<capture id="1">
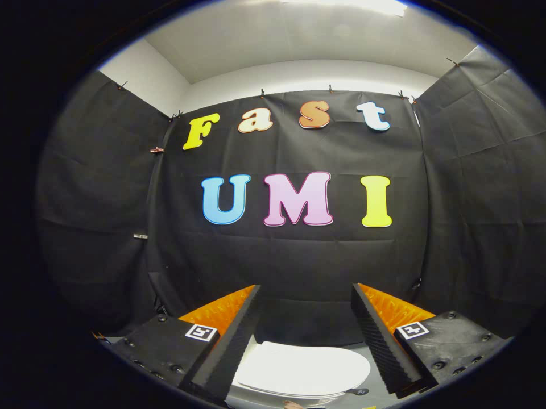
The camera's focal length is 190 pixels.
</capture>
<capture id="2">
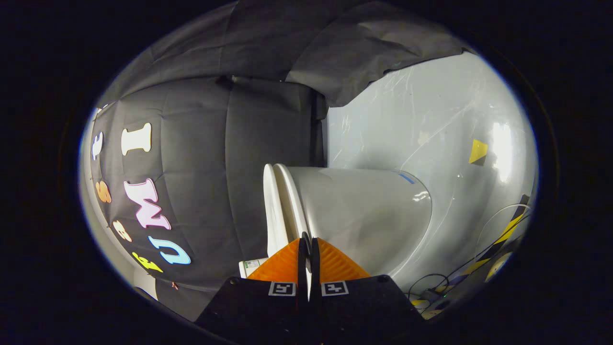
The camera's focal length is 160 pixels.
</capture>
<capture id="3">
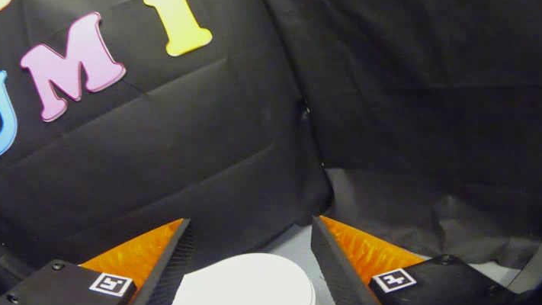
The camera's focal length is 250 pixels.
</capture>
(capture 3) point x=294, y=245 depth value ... 1.007m
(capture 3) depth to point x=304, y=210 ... 1.030m
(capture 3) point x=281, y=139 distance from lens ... 0.882m
